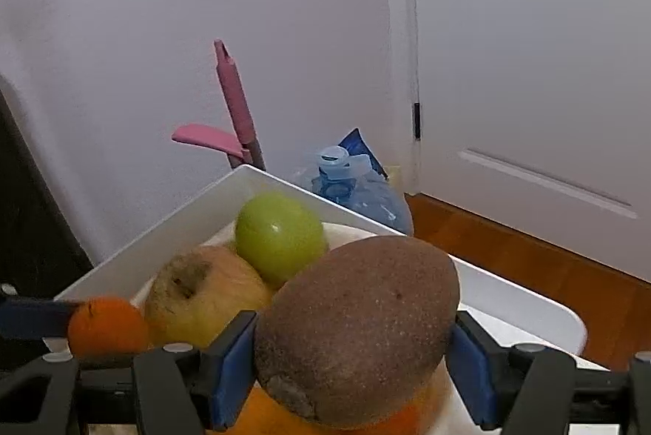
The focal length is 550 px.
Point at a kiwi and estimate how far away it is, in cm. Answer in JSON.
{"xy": [356, 332], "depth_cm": 11.7}
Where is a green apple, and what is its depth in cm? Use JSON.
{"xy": [278, 232], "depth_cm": 30.8}
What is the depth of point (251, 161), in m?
0.589
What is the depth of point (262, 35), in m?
1.001
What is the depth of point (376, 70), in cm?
133.1
